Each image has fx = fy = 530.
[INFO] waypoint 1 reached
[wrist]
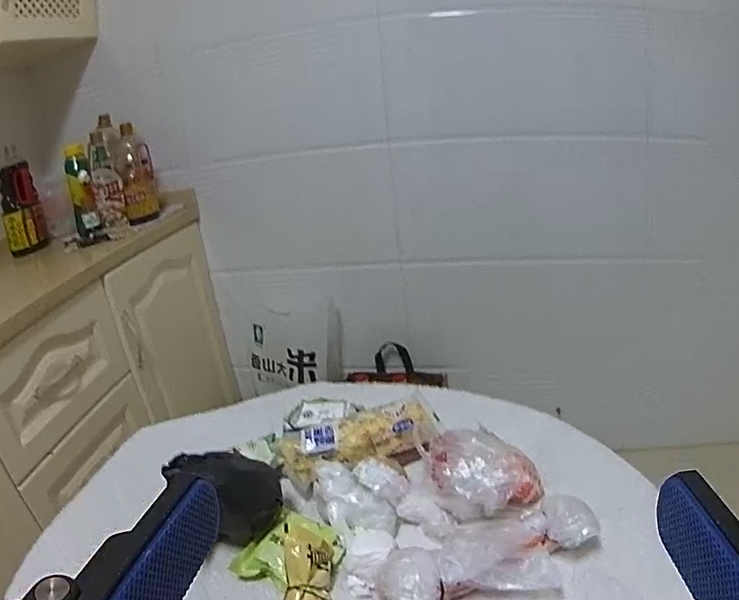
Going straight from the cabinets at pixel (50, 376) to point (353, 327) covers 0.75 m.
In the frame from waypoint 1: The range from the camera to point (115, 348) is 0.99 m.
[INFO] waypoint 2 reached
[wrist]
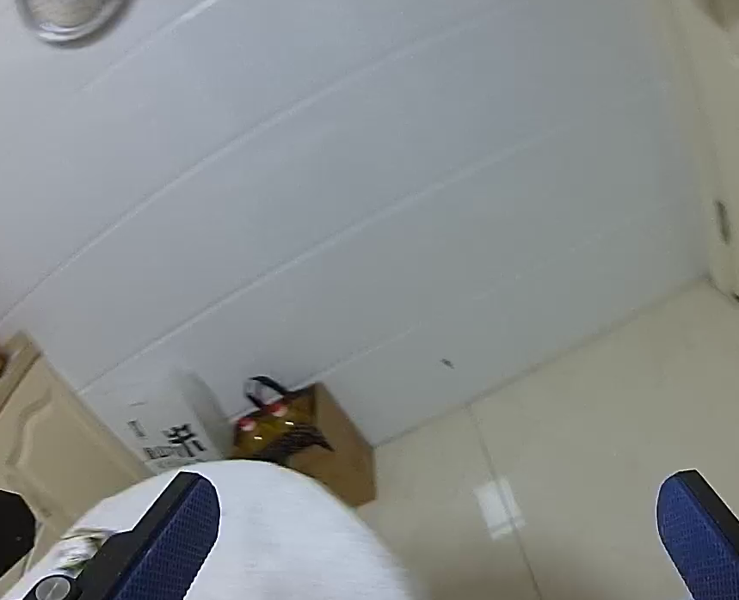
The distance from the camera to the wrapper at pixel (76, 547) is 0.43 m.
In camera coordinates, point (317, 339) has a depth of 1.25 m.
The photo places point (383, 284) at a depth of 1.21 m.
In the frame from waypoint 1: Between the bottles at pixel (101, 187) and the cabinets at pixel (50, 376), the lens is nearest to the cabinets.
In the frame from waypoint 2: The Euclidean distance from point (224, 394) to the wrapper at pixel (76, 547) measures 0.87 m.
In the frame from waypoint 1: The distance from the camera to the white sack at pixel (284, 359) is 1.30 m.
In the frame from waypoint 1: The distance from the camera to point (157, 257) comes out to 1.15 m.
